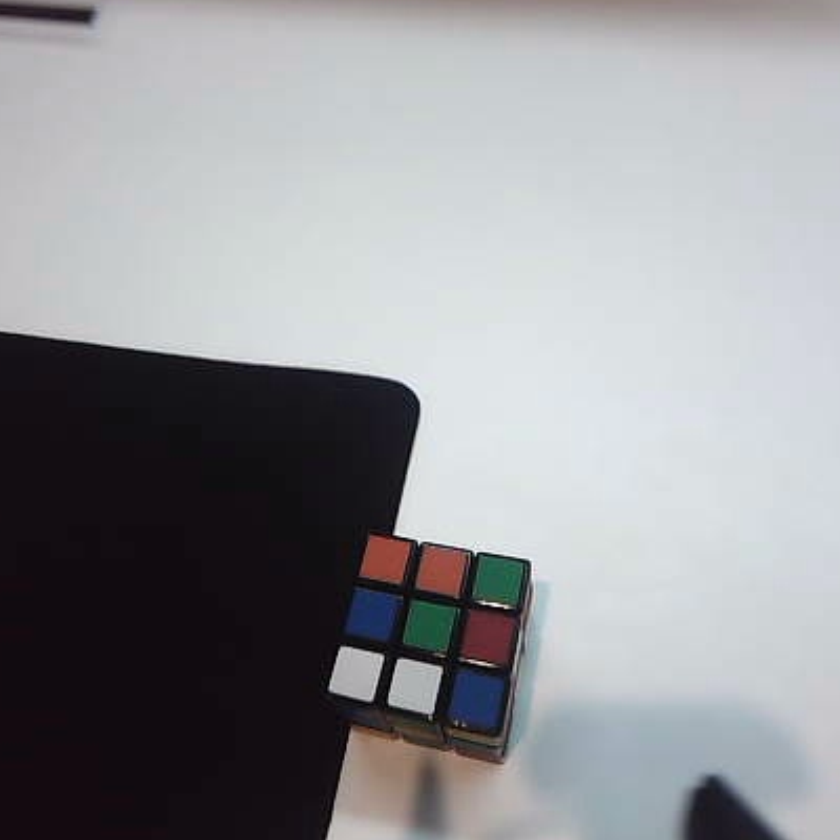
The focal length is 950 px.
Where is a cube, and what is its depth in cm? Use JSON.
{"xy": [437, 614], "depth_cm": 30.7}
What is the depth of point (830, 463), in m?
0.382
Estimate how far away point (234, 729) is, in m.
0.352
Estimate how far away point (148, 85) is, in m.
0.524
